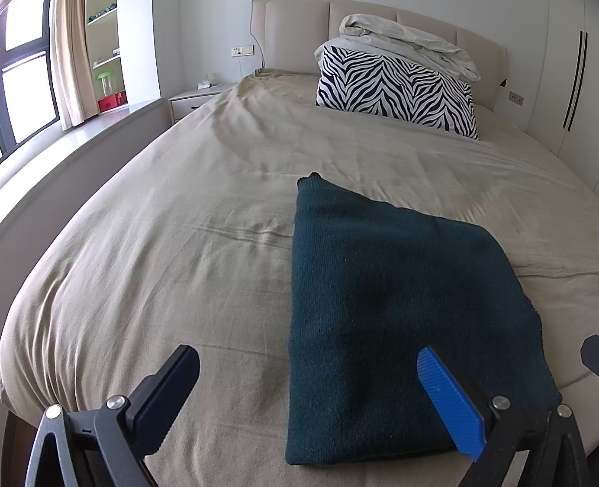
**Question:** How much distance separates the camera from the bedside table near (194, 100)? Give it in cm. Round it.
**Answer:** 149 cm.

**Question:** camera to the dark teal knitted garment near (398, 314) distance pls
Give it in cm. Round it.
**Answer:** 19 cm.

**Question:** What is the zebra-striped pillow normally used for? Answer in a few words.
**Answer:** Resting your head on

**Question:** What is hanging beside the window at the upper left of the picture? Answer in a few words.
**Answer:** A beige curtain

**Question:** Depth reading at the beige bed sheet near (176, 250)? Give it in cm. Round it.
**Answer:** 28 cm.

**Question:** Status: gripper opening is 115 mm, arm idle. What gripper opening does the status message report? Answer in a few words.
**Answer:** 115 mm

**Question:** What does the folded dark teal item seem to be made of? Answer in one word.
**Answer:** Fabric

